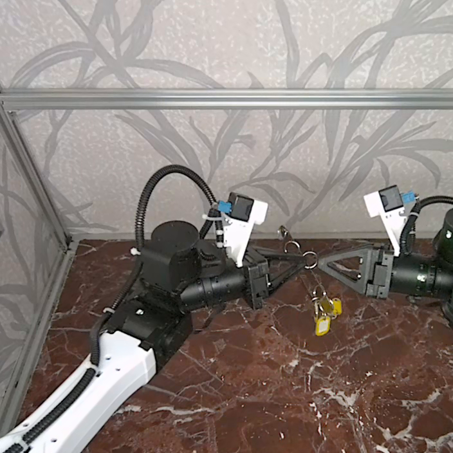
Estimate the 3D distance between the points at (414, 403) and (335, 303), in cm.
28.5
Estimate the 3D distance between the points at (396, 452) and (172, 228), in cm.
60.8
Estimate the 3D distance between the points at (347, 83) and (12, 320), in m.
0.889
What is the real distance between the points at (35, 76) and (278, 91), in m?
0.489
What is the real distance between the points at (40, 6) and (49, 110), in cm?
21.4
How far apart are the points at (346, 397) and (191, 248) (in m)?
0.542
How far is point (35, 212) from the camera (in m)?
1.161
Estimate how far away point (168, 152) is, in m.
1.089
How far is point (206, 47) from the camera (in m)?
0.914
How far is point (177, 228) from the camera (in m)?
0.574
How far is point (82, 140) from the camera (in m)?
1.065
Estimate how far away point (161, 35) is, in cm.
89.7
